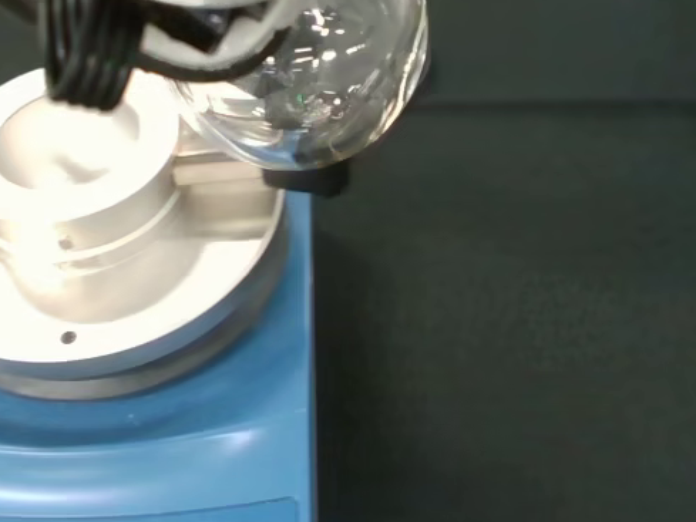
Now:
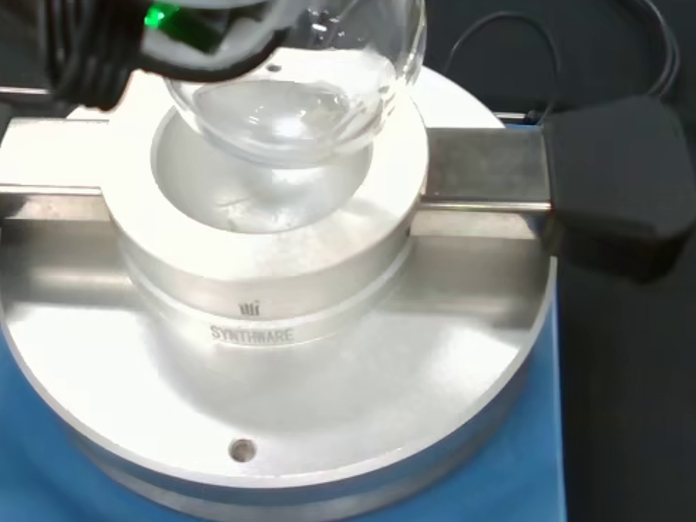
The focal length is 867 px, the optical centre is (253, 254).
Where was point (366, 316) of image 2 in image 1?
[155, 243]
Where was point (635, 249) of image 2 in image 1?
[314, 171]
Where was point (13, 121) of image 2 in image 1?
out of view
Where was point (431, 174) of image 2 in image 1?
[185, 140]
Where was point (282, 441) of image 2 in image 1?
[97, 328]
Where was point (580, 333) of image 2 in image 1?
[357, 265]
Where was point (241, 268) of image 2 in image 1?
[54, 213]
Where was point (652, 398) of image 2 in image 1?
[408, 303]
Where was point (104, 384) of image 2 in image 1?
out of view
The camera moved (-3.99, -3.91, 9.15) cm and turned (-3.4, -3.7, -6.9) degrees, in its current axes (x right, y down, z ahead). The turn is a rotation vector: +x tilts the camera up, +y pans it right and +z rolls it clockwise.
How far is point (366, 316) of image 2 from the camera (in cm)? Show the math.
Match in image 1: (155, 243)
Lens distortion: small
Corrected for the turn = (155, 243) rotated by (3.4, 3.7, 6.9) degrees = (216, 183)
Disparity in x = 216 - 366 = -150 px
Pixels from centre = 216 - 253 = -37 px
Depth = (focal length * move right - pixels from centre * move ahead) / disparity = (867 * (-3.99) - (-37) * 9.15) / (-150) = (-3459.33 - (-338.55)) / (-150) = -3120.78 / (-150) = 20.8 cm
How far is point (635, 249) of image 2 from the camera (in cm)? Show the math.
Match in image 1: (314, 171)
Lens distortion: small
Corrected for the turn = (314, 171) rotated by (3.4, 3.7, 6.9) degrees = (384, 130)
Disparity in x = 384 - 635 = -251 px
Pixels from centre = 384 - 253 = 131 px
Depth = (focal length * move right - pixels from centre * move ahead) / disparity = (867 * (-3.99) - 131 * 9.15) / (-251) = (-3459.33 - 1198.65) / (-251) = -4657.98 / (-251) = 18.6 cm
